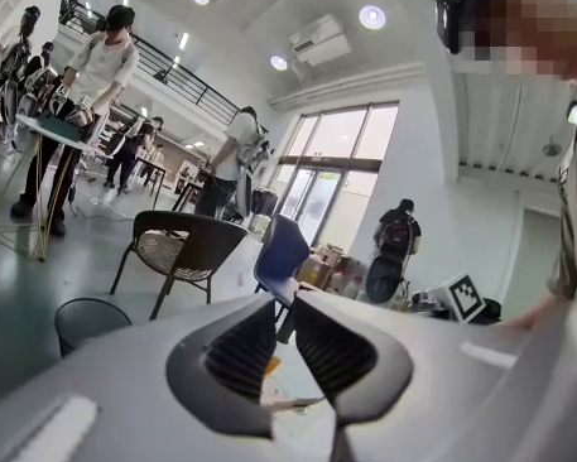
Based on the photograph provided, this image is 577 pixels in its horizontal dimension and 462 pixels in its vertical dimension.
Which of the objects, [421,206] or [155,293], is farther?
[421,206]

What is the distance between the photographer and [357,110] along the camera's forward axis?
13.475ft

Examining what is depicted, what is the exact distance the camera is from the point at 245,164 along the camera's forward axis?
1.536 m

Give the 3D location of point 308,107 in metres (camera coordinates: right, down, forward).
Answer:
(0.654, -3.736, 5.054)

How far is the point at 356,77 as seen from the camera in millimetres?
3468

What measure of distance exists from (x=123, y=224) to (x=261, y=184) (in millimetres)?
4231

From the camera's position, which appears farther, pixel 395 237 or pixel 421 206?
pixel 421 206

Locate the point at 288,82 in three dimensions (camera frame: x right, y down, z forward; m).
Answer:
(0.042, -4.859, 5.128)

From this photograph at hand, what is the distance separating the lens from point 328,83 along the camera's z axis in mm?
4046

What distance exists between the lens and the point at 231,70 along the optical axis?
4.342 m

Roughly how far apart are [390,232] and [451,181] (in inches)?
63.23

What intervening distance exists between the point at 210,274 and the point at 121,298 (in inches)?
22.26

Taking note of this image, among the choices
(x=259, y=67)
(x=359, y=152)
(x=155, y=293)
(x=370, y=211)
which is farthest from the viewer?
(x=259, y=67)

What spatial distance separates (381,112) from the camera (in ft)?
11.876

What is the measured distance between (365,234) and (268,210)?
8.667ft

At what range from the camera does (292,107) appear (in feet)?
18.038

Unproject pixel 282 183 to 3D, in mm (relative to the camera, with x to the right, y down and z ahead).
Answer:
(-175, -1348, 5290)

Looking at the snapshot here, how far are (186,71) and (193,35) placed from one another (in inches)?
45.74

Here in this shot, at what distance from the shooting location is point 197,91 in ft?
13.600

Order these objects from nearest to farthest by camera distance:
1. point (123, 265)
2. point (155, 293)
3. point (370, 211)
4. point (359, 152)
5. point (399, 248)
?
point (123, 265) → point (155, 293) → point (399, 248) → point (370, 211) → point (359, 152)

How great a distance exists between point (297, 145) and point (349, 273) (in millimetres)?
4116

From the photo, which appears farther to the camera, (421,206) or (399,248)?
(421,206)

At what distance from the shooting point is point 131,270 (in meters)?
1.121
